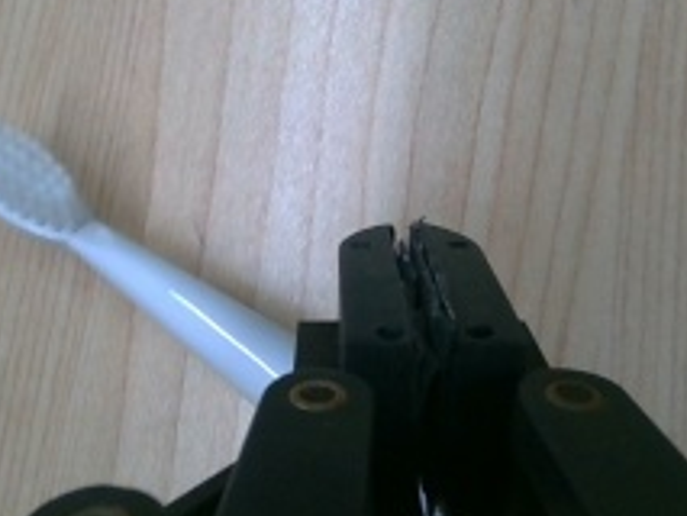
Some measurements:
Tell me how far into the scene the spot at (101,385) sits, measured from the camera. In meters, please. Roughly 0.133 meters.
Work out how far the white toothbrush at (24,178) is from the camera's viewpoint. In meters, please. Looks like 0.129 meters.
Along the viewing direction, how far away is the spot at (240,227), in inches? The spot at (240,227) sits about 5.1 inches away.
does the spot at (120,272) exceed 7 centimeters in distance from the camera yes
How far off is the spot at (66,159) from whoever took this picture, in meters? Estimated at 0.131 meters.
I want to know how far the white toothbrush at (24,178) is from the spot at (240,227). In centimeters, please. 4.2 centimeters
